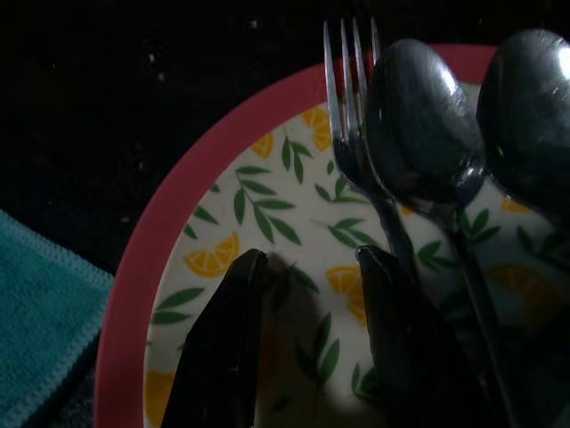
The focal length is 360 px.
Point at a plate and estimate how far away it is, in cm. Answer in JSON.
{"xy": [270, 192], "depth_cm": 12.5}
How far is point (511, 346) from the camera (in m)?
0.10
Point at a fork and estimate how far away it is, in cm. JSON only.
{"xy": [351, 156], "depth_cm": 12.7}
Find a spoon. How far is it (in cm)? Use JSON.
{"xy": [523, 111], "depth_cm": 11.3}
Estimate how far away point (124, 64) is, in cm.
18.2
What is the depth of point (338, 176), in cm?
12.7
